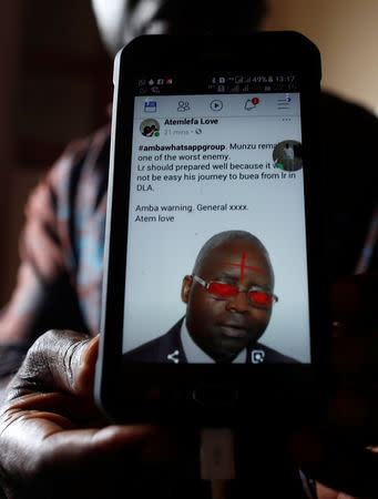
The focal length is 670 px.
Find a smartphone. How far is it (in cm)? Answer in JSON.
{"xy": [212, 225], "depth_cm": 26.0}
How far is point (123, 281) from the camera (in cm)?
25.7
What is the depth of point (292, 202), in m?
0.26
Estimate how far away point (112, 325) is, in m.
0.25
